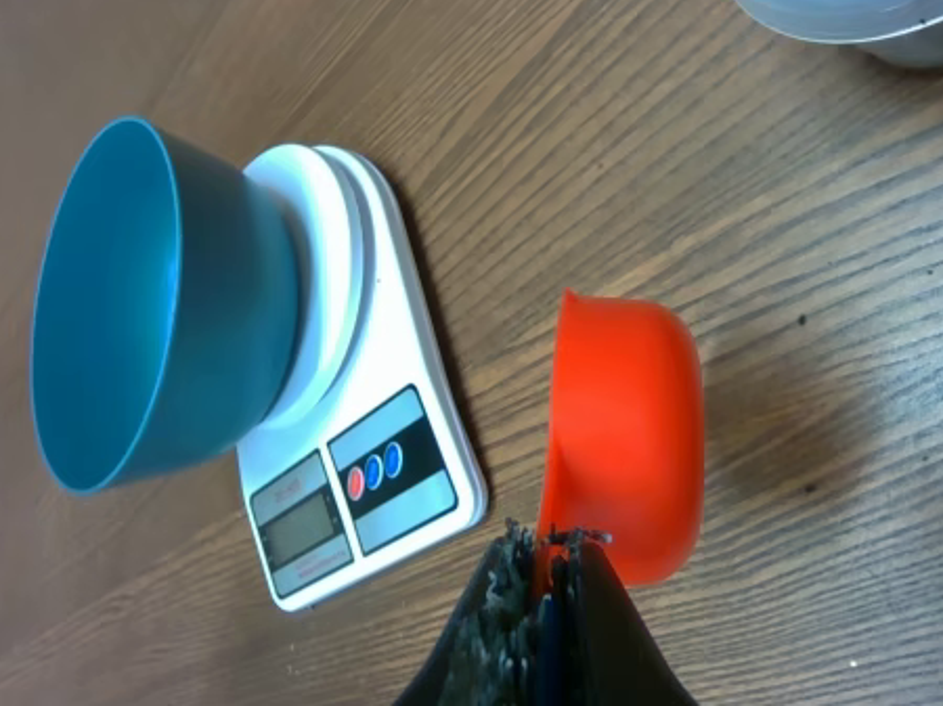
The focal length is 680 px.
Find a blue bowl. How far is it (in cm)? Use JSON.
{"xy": [181, 336], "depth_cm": 25.3}
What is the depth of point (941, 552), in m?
0.181
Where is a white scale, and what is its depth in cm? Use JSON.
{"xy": [357, 464], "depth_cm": 30.5}
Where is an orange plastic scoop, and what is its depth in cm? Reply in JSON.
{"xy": [623, 489], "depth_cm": 12.4}
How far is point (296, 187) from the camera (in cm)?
32.7
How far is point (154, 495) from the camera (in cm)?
47.3
